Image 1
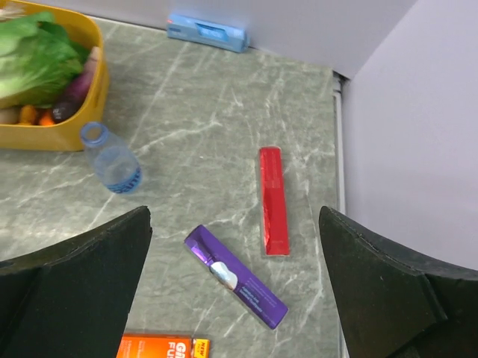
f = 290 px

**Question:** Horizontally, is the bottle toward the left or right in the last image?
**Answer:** left

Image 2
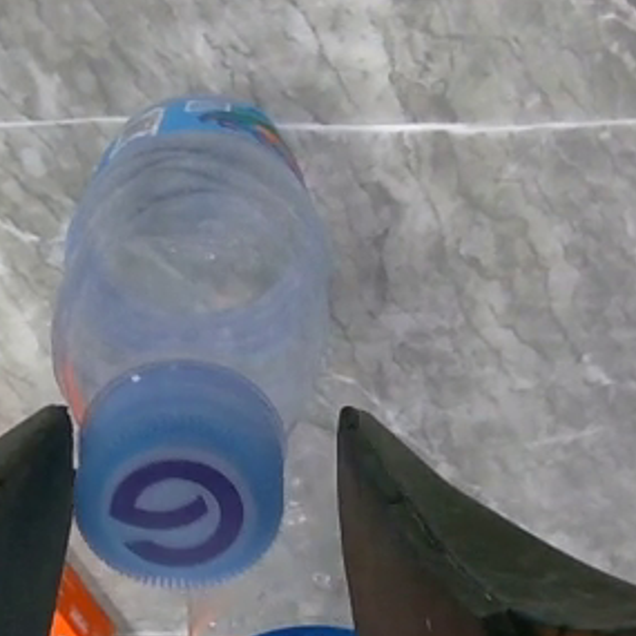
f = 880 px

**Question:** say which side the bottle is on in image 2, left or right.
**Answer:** left

